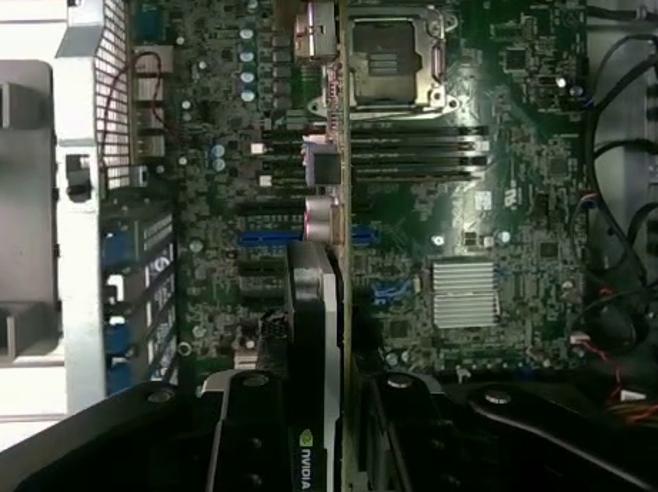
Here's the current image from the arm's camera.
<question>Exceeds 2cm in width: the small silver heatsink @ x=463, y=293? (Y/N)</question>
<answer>Y</answer>
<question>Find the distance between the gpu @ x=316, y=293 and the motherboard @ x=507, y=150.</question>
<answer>About 28.9cm.</answer>
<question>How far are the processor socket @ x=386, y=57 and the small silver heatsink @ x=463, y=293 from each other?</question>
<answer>16.8cm</answer>
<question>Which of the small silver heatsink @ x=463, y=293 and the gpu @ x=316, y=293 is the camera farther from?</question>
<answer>the small silver heatsink</answer>
